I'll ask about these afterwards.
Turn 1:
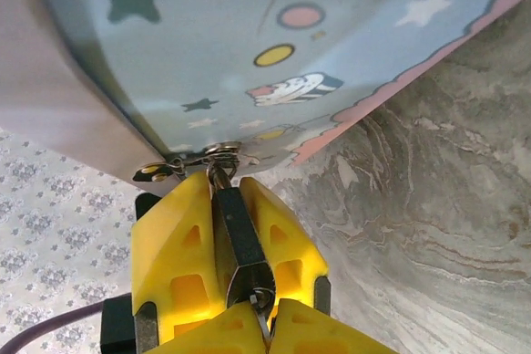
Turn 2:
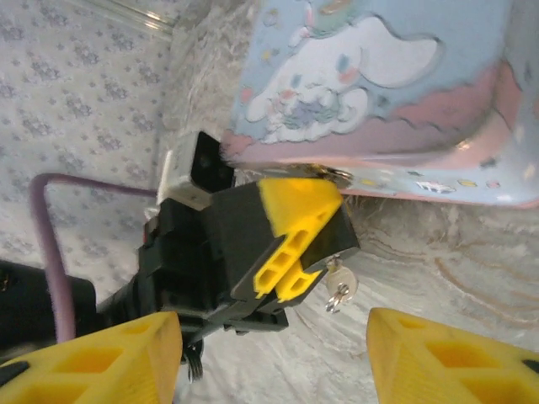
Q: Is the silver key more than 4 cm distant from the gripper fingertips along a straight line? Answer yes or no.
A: Yes
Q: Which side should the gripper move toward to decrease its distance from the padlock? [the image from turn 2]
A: Right
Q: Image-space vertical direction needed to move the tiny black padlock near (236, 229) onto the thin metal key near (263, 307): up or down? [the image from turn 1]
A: Down
